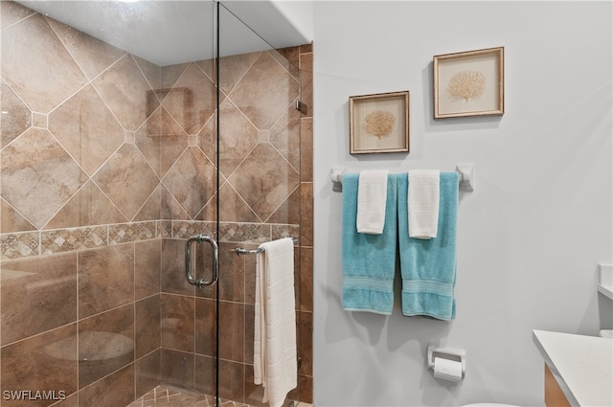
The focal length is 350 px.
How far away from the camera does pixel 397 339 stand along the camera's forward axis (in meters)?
1.65

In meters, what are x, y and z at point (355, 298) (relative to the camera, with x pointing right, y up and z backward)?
(0.22, -0.43, -1.60)

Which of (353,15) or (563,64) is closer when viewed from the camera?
(563,64)

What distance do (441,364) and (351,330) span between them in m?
0.43

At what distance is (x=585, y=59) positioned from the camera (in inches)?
54.6

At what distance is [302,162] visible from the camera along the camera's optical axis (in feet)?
5.93

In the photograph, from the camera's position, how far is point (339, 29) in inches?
68.6

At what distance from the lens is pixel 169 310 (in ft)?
3.49

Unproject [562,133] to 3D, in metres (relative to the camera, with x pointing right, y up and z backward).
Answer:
(1.02, 0.28, -1.42)

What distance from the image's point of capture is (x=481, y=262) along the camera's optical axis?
1.53m

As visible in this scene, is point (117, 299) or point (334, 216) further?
point (334, 216)

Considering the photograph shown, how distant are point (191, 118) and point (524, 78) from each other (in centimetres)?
133

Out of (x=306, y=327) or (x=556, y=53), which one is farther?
(x=306, y=327)

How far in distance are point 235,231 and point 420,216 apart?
769 mm

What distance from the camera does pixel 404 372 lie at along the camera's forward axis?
163 centimetres

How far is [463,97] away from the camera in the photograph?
4.99ft

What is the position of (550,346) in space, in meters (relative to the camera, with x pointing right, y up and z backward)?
(0.76, -0.45, -1.11)

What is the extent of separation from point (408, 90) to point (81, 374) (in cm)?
158

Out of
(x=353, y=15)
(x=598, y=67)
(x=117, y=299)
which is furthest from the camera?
(x=353, y=15)

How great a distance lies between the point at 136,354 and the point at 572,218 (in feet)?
5.35

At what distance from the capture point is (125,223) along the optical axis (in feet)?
3.17

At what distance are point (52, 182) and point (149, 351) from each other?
1.75ft

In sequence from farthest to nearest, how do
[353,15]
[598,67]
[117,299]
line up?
[353,15], [598,67], [117,299]
